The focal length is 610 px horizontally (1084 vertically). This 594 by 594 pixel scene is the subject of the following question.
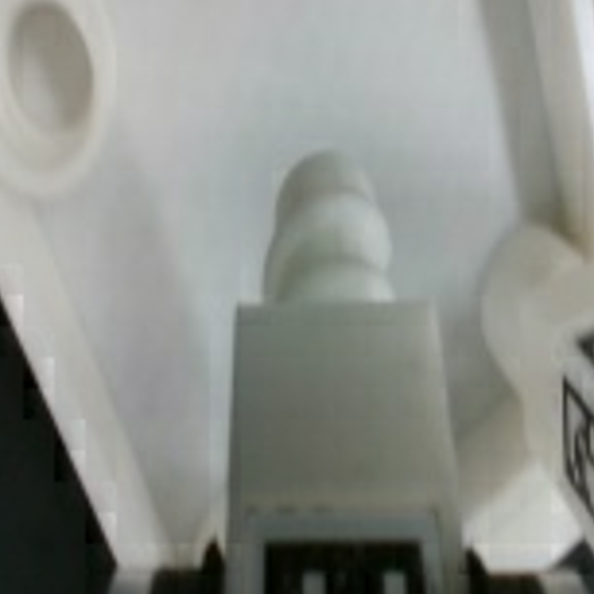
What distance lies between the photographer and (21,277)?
167 mm

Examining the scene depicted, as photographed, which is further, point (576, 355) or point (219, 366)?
point (219, 366)

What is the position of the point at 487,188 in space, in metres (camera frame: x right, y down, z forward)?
(0.066, -0.021, 0.210)

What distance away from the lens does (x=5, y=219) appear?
0.168 meters

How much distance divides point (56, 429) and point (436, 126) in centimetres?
13.6

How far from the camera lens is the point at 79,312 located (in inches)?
7.58

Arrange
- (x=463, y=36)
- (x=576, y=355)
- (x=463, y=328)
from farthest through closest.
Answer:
(x=463, y=328), (x=463, y=36), (x=576, y=355)

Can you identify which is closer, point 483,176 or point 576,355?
point 576,355

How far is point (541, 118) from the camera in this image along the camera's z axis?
0.682 ft

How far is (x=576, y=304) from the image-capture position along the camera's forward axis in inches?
7.28

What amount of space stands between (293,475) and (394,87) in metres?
0.132

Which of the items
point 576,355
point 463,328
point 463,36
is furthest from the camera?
point 463,328

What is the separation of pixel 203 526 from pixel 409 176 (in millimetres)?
98

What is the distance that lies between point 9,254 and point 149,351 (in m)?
0.047

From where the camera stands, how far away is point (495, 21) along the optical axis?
0.648 ft

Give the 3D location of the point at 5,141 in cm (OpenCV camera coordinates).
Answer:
(-7.8, -2.3, 16.5)

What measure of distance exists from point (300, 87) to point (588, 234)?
0.101 metres

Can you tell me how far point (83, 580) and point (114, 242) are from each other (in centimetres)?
7.1

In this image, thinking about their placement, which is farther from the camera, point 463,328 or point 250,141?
point 463,328

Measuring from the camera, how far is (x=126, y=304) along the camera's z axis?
0.639 feet

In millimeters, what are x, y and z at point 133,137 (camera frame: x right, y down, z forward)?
(-49, -27, 184)

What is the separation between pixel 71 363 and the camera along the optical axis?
17.9cm

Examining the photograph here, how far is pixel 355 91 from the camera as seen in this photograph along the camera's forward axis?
0.194 m
